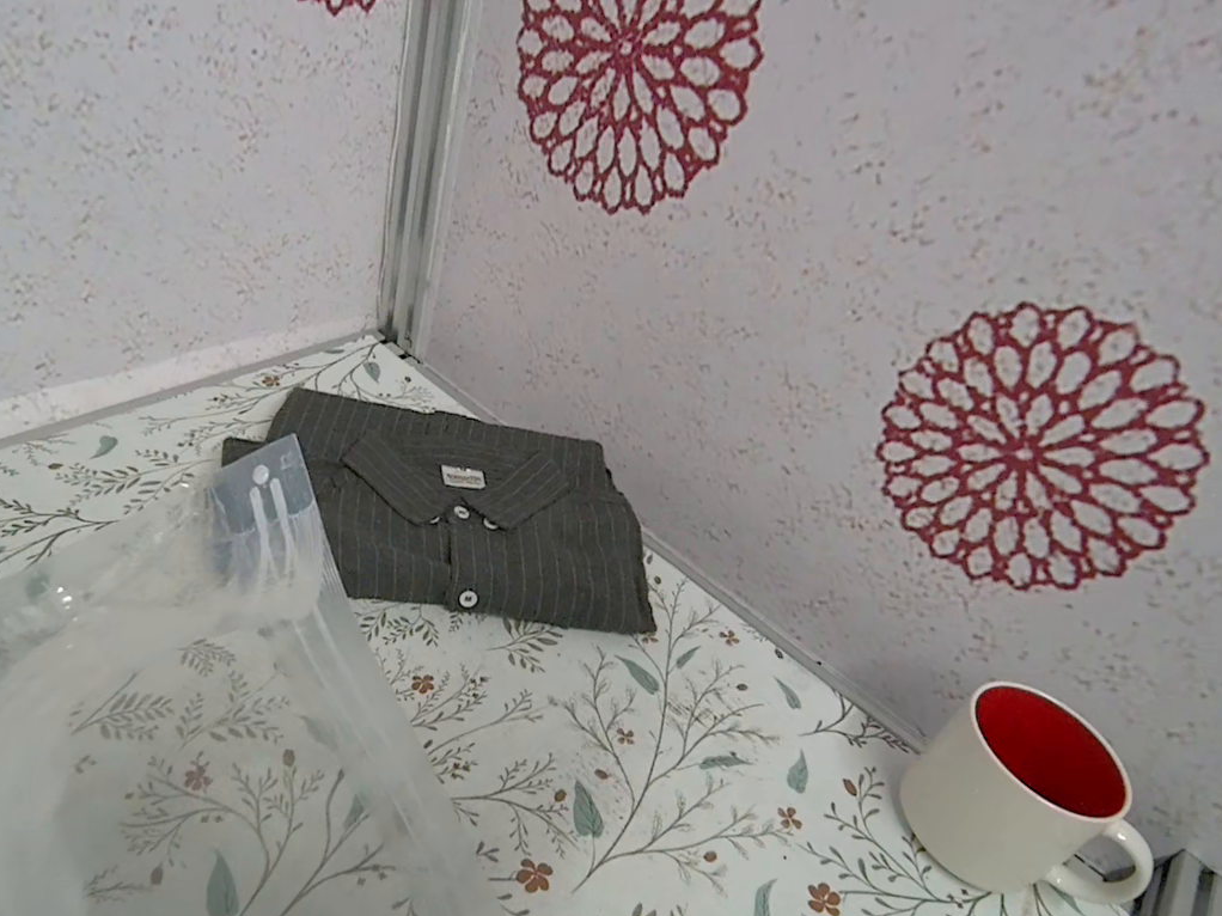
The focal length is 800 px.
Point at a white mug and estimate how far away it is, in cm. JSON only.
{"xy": [1027, 793], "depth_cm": 41.1}
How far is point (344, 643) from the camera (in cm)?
48.2
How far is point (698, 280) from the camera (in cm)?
60.4
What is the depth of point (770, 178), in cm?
54.3
